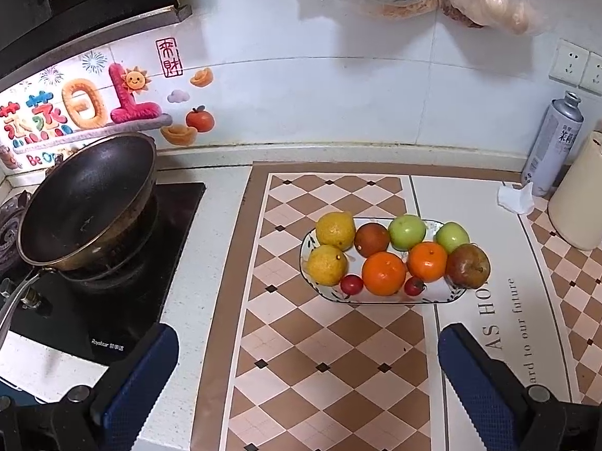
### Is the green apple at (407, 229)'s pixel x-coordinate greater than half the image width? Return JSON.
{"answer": "yes"}

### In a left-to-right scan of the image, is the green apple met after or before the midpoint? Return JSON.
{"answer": "after"}

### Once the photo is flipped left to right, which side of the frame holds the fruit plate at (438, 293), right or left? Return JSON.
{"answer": "left"}

